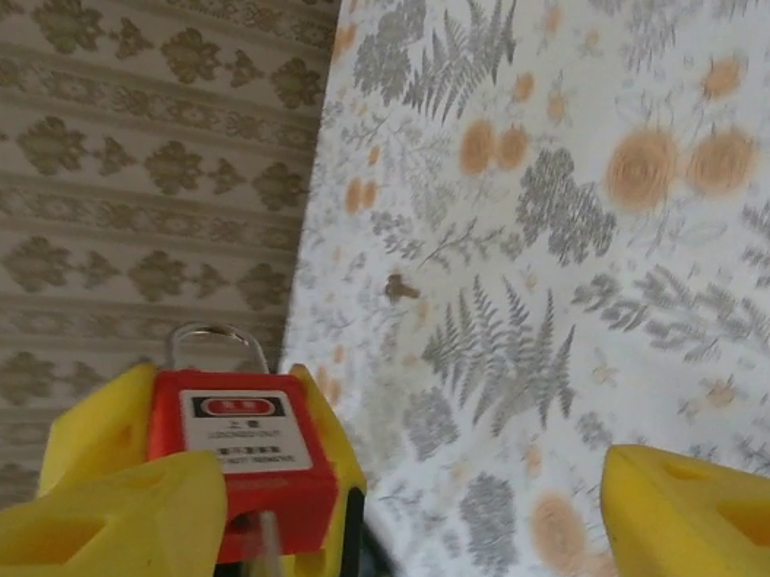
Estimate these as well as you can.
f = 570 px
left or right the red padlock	Left.
